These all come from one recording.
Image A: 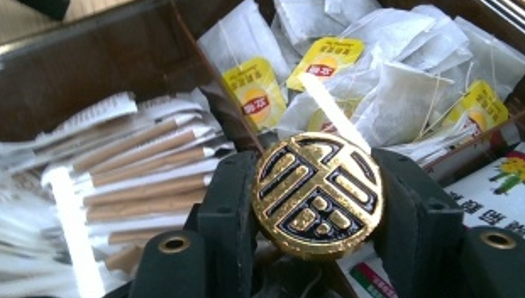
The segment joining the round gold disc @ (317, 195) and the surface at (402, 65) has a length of 0.084 meters.
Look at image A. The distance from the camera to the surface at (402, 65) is 0.146 meters.
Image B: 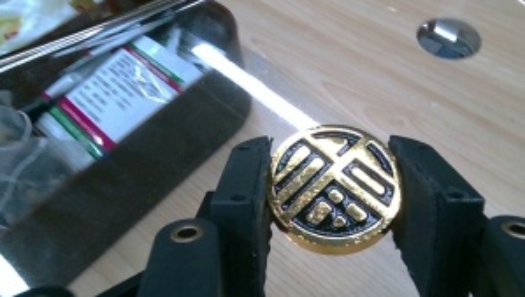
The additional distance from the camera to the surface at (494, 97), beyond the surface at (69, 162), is 0.056 meters.
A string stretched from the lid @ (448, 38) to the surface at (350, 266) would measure 0.203 meters.
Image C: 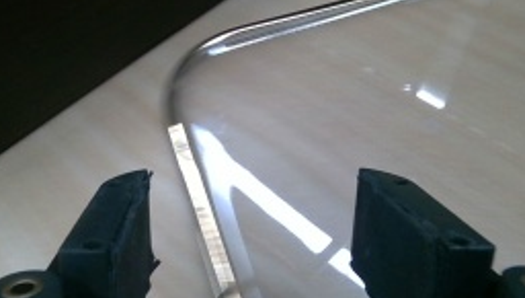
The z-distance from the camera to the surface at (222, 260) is 0.133 meters.
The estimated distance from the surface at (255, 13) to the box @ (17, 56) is 0.103 meters.
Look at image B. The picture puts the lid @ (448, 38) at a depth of 0.292 meters.
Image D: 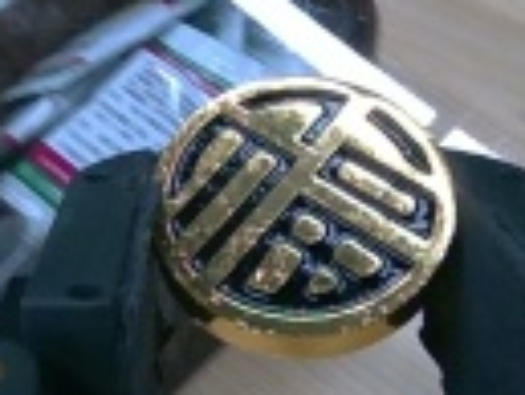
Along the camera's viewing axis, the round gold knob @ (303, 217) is 0.094 meters out.
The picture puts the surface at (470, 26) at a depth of 0.351 meters.
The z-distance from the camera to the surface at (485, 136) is 0.315 meters.
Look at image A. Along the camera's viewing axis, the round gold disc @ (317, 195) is 0.088 meters out.
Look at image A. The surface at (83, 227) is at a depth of 0.124 meters.
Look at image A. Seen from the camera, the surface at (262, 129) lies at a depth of 0.163 meters.
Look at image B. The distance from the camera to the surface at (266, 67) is 0.296 meters.
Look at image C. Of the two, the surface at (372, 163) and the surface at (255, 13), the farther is the surface at (255, 13).
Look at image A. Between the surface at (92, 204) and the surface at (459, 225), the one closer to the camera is the surface at (459, 225).
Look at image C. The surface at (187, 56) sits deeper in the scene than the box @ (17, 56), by 0.046 meters.
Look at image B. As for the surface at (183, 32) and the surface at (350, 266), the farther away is the surface at (183, 32).
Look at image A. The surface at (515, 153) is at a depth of 0.152 meters.
